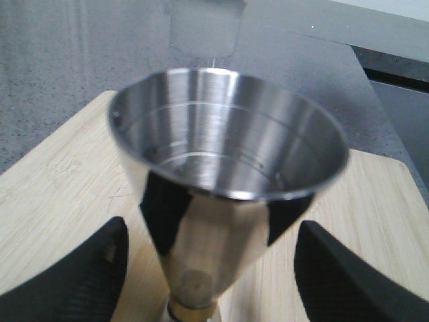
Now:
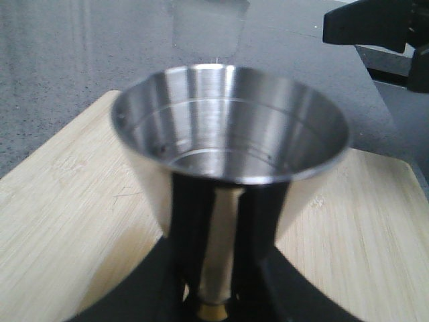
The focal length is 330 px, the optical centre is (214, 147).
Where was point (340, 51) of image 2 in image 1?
[336, 52]
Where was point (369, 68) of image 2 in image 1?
[365, 67]
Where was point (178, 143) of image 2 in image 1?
[173, 144]
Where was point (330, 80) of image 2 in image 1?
[327, 80]
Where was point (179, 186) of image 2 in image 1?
moved
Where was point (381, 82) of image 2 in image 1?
[377, 82]
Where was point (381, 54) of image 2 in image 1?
[377, 54]
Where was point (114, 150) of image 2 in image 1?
[110, 151]
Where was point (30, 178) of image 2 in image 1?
[24, 179]
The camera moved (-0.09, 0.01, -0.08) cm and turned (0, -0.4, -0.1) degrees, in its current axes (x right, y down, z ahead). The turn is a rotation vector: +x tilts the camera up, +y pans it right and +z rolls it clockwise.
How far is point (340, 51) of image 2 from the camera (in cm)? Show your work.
Match in image 1: (336, 52)
Lens distortion: small
With the camera's turn undone = (336, 52) rotated by (0, 0.4, 0.1) degrees = (339, 52)
Parallax in x = 339 - 340 = -1 px, too small to triangulate
Depth by eye ~ 61.3 cm
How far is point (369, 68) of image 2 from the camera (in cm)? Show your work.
Match in image 1: (365, 67)
Lens distortion: small
With the camera's turn undone = (365, 67) rotated by (0, 0.4, 0.1) degrees = (368, 67)
Parallax in x = 368 - 369 = -1 px, too small to triangulate
Depth by eye ~ 68.6 cm
